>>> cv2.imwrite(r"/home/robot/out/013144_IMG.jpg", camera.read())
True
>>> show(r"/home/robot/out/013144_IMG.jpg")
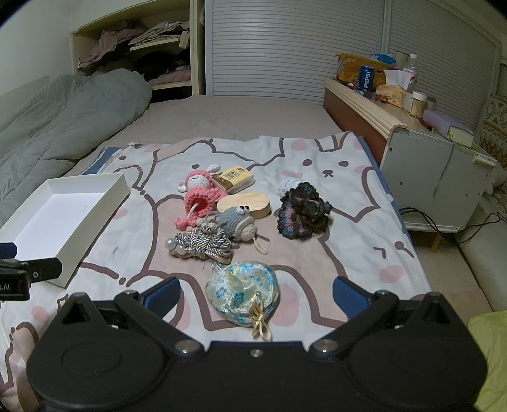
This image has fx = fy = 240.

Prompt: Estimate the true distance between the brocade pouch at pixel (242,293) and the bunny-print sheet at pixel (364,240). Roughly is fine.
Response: 21 cm

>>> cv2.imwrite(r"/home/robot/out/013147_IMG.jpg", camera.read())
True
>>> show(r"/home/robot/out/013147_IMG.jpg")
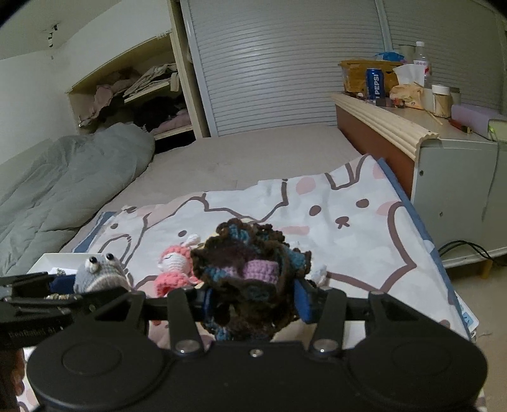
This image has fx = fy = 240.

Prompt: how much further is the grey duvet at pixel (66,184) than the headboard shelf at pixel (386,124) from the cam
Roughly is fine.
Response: 33 cm

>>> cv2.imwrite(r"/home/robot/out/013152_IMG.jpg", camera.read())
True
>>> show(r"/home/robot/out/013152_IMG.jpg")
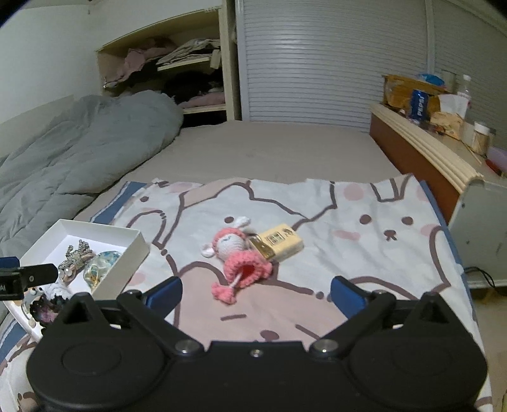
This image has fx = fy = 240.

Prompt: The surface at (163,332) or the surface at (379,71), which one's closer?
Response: The surface at (163,332)

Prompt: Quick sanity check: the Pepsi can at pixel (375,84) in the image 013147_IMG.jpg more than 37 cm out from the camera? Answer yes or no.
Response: Yes

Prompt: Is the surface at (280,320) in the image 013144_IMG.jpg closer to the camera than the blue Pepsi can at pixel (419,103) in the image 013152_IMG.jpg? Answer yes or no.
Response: Yes

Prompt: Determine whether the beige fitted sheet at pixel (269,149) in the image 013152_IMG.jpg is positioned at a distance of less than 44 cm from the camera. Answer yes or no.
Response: No

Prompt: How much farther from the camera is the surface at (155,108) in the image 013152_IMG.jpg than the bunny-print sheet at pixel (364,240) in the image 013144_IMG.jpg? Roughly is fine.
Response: 53 cm

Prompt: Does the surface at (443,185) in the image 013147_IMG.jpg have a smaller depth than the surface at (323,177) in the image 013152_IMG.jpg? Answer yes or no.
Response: Yes

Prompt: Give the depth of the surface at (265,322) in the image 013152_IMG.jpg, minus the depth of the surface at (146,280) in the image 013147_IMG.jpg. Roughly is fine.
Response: -7 cm

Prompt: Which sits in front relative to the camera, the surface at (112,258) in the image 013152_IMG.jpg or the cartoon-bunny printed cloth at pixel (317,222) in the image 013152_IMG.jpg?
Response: The surface at (112,258) in the image 013152_IMG.jpg

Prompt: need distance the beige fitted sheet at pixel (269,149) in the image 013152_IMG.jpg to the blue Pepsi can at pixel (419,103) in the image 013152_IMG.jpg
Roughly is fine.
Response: 53 cm

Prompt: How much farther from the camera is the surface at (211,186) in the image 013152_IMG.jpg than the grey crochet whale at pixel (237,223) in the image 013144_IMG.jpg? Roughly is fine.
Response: 21 cm

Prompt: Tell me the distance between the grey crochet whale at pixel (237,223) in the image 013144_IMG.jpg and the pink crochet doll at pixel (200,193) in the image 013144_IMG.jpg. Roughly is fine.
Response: 9 cm

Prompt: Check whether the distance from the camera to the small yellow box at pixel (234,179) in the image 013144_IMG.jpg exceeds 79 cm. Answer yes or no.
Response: No

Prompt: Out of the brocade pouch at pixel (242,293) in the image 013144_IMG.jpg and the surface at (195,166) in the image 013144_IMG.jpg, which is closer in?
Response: The brocade pouch at pixel (242,293) in the image 013144_IMG.jpg

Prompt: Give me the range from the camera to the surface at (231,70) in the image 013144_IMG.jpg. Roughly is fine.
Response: 100 cm

